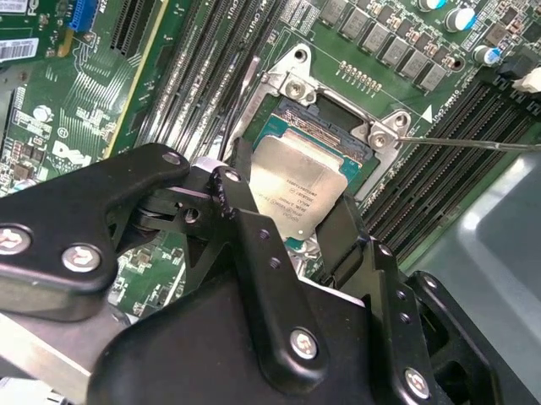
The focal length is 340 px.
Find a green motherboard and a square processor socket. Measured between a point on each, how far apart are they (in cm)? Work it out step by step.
Green motherboard: pixel (106, 78), depth ≈ 15.3 cm
Square processor socket: pixel (297, 181), depth ≈ 14.3 cm
Gap in the image plane ≈ 10.0 cm
Depth gap = 15.3 - 14.3 = 1.0 cm
Distance = √(gap in the image plane² + depth gap²) = √(10.0² + 1.0²) = 10.0 cm
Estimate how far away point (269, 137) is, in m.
0.134
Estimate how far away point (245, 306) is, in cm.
7.0
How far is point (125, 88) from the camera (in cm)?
15.5
